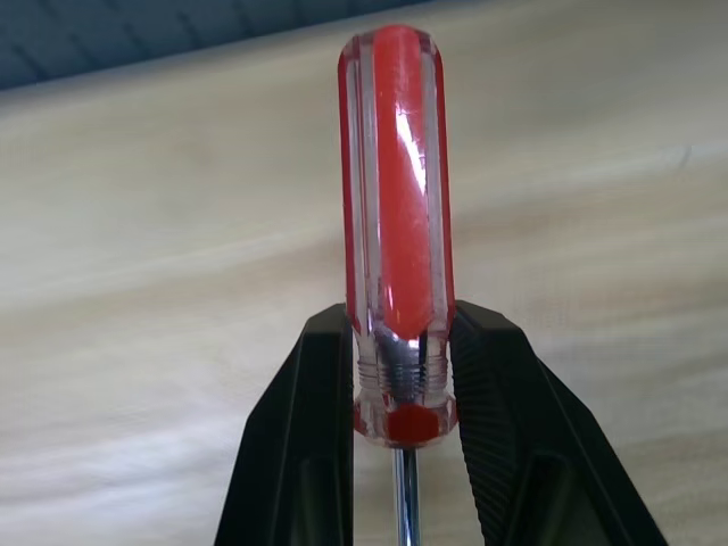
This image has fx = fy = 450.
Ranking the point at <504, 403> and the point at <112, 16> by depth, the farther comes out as the point at <112, 16>.
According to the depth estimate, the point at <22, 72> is 20.9 centimetres from the camera.
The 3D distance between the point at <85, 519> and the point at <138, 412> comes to 4.0 centimetres.
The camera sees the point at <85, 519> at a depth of 15.9 centimetres.
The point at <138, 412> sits 16.9 centimetres from the camera.
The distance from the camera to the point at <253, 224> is 19.2 centimetres.
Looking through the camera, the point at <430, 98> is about 9.0 centimetres away.
